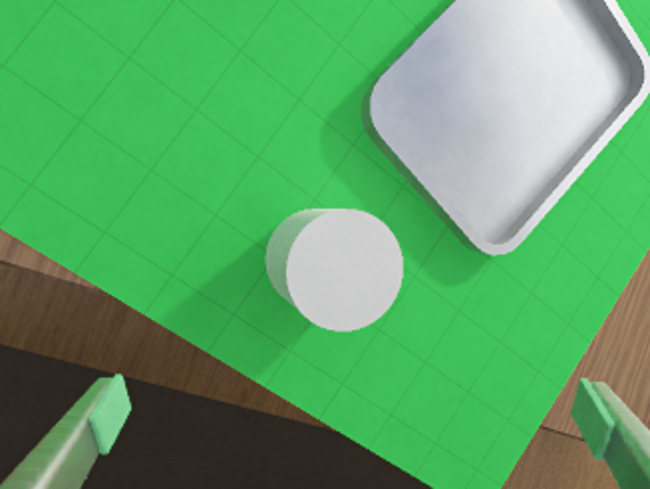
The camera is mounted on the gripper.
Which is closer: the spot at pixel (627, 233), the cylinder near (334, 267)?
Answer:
the cylinder near (334, 267)
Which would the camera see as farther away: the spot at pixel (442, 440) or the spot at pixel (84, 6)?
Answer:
the spot at pixel (442, 440)
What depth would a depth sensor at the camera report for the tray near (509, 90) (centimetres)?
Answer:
25.8 cm
